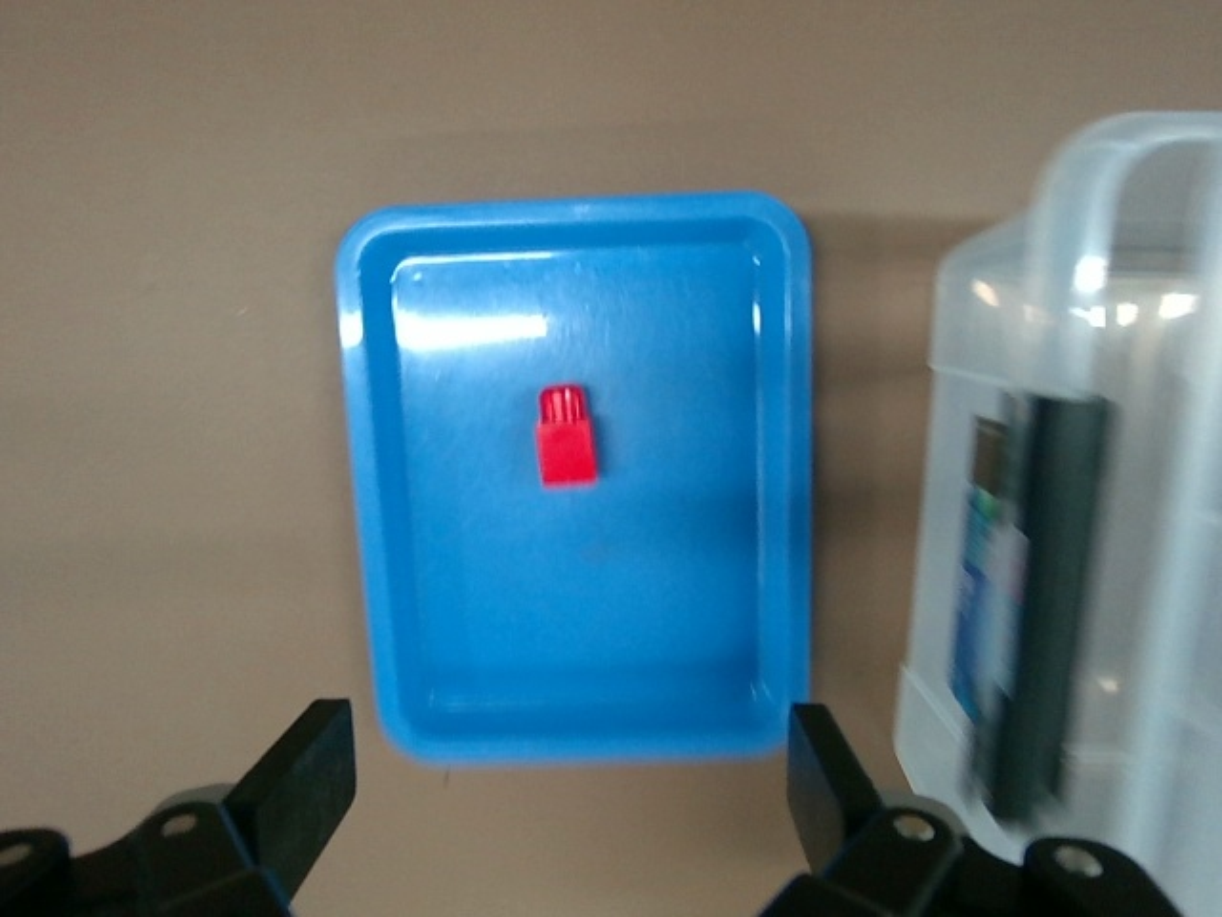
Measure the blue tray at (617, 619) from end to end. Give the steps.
Actual size ≈ 33.0 cm
Opposite edges: (570, 201), (595, 757)
Size in the image = sqrt((595 - 570)^2 + (757 - 201)^2) = 557 px
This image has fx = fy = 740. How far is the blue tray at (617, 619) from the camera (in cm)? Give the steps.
Depth = focal length * actual size / size in the image = 740 * 33.0 / 557 = 43.8 cm
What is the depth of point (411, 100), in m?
0.420
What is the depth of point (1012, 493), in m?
0.292
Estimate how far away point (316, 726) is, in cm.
13.5
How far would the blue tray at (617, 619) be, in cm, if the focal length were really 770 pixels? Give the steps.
Depth = focal length * actual size / size in the image = 770 * 33.0 / 557 = 45.6 cm
